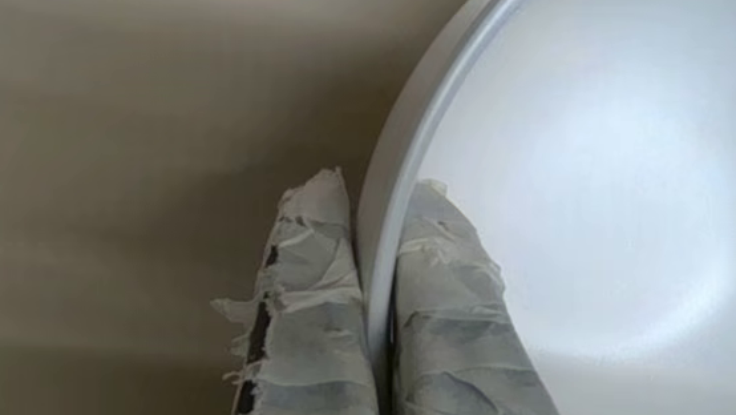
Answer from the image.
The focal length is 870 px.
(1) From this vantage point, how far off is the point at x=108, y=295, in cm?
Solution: 18.4 centimeters
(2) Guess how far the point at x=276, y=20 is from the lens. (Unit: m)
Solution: 0.175 meters
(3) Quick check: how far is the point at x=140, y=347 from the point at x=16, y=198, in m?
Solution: 0.042 meters
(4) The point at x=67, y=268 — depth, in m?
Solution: 0.181 meters
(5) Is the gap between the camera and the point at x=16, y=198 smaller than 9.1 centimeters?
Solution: No
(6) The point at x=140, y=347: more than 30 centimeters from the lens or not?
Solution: No
